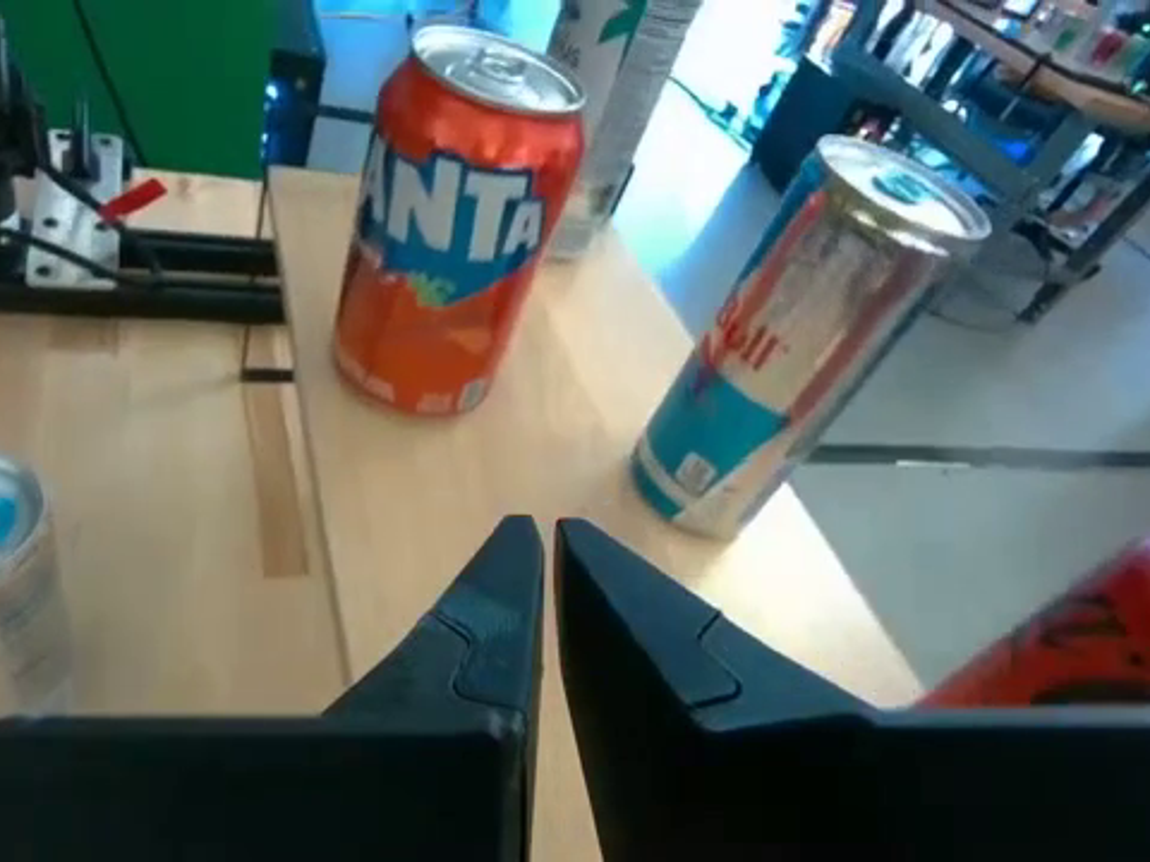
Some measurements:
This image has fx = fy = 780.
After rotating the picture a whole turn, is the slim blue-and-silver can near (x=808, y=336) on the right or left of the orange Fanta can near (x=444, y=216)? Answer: Right
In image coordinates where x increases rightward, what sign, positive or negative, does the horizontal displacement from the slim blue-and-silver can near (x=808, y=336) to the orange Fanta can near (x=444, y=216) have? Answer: Negative
